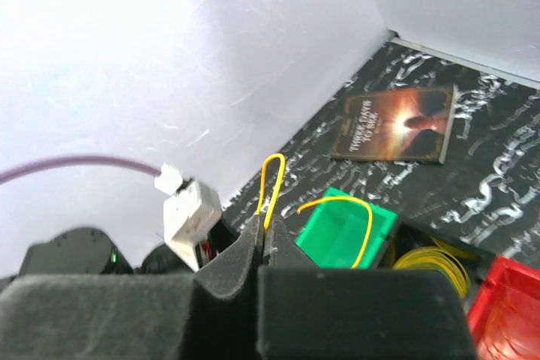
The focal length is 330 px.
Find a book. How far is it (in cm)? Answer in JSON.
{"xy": [397, 124], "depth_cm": 58.5}
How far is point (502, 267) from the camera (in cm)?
33.4
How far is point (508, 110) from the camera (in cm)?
49.4
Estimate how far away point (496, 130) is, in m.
0.489
